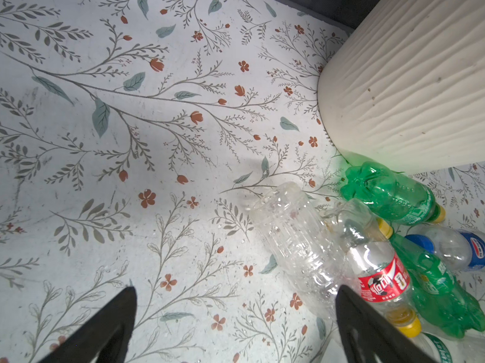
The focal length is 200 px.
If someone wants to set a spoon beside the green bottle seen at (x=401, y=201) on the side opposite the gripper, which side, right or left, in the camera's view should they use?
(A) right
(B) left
(A)
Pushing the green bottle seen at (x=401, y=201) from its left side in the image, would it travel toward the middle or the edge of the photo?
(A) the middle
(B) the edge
(B)
